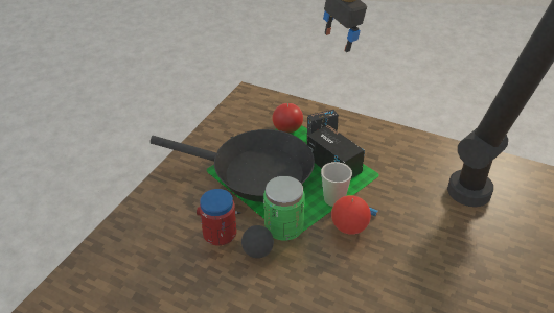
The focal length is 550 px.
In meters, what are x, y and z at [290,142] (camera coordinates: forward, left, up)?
(1.385, -0.032, 0.036)

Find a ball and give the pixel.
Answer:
(257, 241)

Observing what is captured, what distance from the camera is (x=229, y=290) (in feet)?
3.565

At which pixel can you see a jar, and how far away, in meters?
(284, 208), 1.113 meters

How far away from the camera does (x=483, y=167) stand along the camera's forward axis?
3.846ft

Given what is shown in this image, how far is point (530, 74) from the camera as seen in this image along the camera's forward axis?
39.79 inches

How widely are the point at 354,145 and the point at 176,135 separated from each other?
1.735 m

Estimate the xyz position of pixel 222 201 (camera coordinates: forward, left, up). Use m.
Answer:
(1.121, 0.113, -0.093)

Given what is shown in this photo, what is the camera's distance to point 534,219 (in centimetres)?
122.7

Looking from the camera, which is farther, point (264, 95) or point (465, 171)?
point (264, 95)

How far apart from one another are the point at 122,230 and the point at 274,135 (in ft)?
1.456

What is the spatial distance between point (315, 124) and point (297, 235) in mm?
319

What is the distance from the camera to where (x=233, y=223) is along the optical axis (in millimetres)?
1152

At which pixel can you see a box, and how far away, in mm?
(336,149), 1295 mm

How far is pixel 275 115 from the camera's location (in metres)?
1.424

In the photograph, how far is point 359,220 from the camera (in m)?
1.148

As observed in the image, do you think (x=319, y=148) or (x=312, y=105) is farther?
(x=312, y=105)

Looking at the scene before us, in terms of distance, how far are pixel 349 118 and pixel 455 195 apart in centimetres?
37.4

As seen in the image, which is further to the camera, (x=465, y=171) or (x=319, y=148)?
(x=319, y=148)

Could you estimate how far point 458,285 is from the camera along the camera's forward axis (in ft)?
3.602
